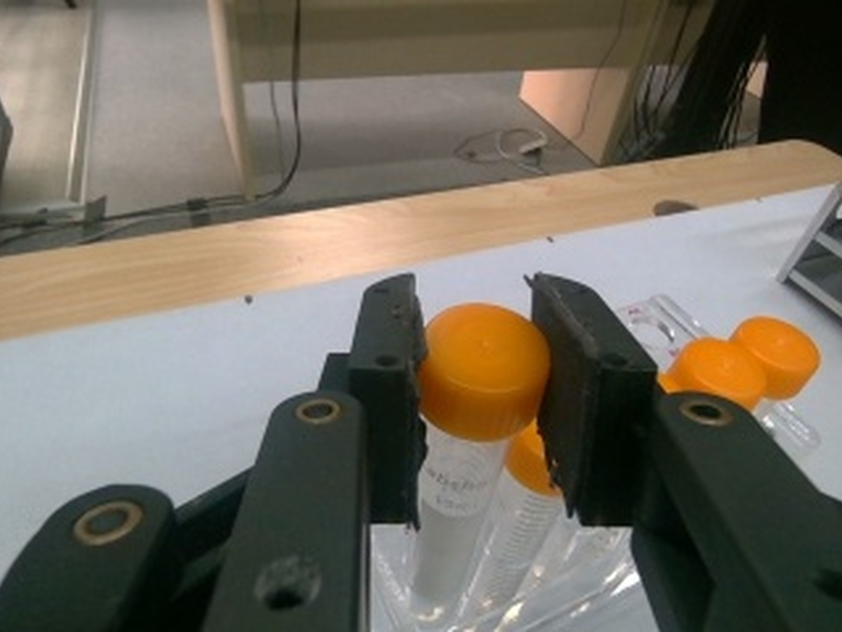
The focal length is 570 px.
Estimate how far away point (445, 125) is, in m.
2.03
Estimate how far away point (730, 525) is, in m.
0.05
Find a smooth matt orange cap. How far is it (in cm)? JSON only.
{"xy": [717, 369], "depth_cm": 13.8}
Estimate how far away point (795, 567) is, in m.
0.05
